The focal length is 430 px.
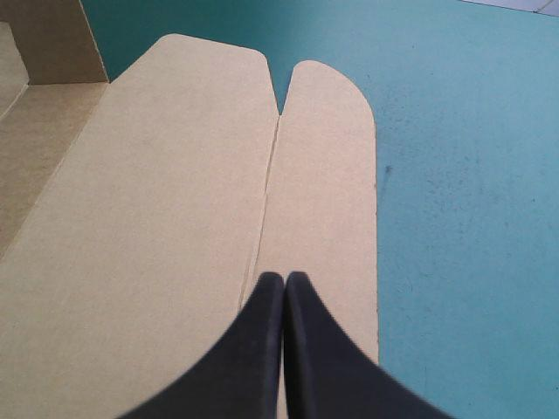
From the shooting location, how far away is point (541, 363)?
1.002 feet

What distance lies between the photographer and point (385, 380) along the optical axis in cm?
7.1

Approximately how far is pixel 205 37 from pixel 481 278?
409 mm

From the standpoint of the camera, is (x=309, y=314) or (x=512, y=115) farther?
(x=512, y=115)

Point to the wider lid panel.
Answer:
(175, 219)

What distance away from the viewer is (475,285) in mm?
341

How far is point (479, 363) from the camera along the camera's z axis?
30.3 cm

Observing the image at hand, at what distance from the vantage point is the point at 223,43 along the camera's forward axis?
533mm

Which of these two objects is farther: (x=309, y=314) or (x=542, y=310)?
(x=542, y=310)

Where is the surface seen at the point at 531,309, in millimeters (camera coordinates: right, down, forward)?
(192, 91, 331)

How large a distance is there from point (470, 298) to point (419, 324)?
0.049 meters

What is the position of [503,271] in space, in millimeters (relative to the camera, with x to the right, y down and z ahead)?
(181, 66, 351)

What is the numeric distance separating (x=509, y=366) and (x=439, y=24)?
17.61 inches

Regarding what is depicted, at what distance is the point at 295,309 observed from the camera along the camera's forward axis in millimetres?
96

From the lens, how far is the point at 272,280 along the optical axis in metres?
0.112

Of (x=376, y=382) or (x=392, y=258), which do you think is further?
(x=392, y=258)

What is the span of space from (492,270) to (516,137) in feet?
0.563

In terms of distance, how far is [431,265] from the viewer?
1.147 feet
